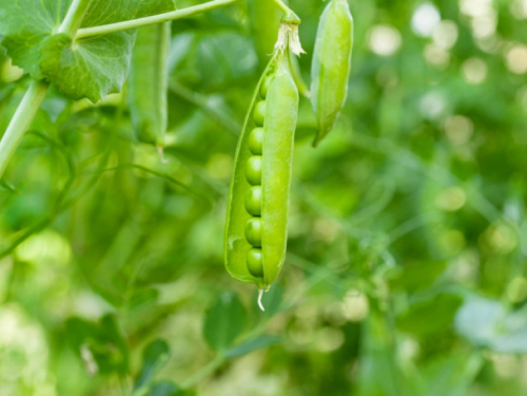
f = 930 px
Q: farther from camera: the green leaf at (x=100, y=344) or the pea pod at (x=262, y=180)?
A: the green leaf
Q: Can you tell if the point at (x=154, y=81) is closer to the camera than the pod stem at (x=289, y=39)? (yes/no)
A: no
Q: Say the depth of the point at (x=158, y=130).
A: approx. 0.345 m
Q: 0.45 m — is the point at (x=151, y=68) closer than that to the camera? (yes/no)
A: yes
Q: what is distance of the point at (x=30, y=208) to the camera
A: approx. 0.476 m
